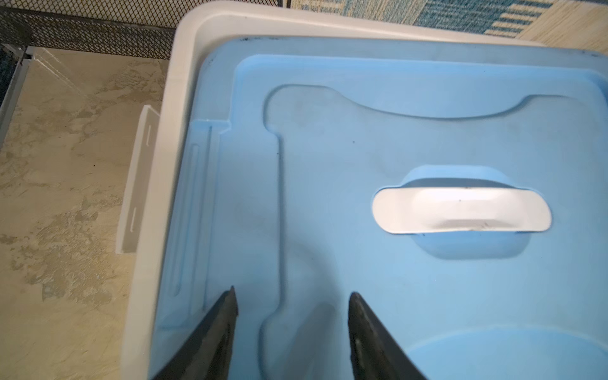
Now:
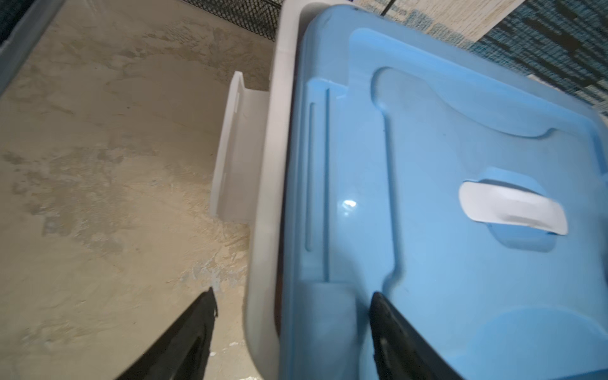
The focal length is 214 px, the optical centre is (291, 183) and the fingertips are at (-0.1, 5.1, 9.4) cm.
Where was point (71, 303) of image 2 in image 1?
[76, 355]
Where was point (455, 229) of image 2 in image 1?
[366, 247]
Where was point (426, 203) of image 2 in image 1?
[323, 222]
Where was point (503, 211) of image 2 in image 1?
[435, 216]
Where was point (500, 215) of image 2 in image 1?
[430, 223]
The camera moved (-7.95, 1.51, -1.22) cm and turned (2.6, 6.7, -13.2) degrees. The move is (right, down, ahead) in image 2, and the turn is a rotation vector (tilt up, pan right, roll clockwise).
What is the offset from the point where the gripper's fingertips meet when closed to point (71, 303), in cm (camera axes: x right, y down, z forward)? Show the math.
Match in image 1: (76, 355)
Lens distortion: small
With the camera's turn undone = (76, 355) rotated by (-2.6, -6.7, 13.2) degrees = (-35, 332)
Parallax in x = -35 − 71 = -106 px
Pixels from centre = -35 − 291 = -326 px
Depth = (focal length × move right − pixels from centre × move ahead) ÷ parallax = (214 × (-7.95) − (-326) × (-1.22)) ÷ (-106) = (-1701.3 − 397.72) ÷ (-106) = -2099.02 ÷ (-106) = 19.8 cm
Right of the camera ≈ -20.5 cm
Down from the camera ≈ 10.6 cm
Offset = (right, down, depth) − fingertips = (-20.5, 10.6, 19.8) − (-0.1, 5.1, 9.4) = (-20.4, 5.5, 10.4) cm
Between the fingers? no
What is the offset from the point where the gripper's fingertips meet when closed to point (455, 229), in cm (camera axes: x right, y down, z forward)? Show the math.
Match in image 1: (366, 247)
Lens distortion: small
With the camera's turn undone = (366, 247) rotated by (-2.6, -6.7, 13.2) degrees = (323, 268)
Parallax in x = 323 − 455 = -132 px
Pixels from centre = 323 − 291 = 32 px
Depth = (focal length × move right − pixels from centre × move ahead) ÷ parallax = (214 × (-7.95) − 32 × (-1.22)) ÷ (-132) = (-1701.3 − (-39.04)) ÷ (-132) = -1662.26 ÷ (-132) = 12.6 cm
Right of the camera = (x − centre x) × depth ÷ focal length = (455 − 291) × 12.6 ÷ 214 = 9.7 cm
Down from the camera = (y − centre y) × depth ÷ focal length = (229 − 183) × 12.6 ÷ 214 = 2.7 cm
Offset = (right, down, depth) − fingertips = (9.7, 2.7, 12.6) − (-0.1, 5.1, 9.4) = (9.8, -2.4, 3.2) cm
Between the fingers? no
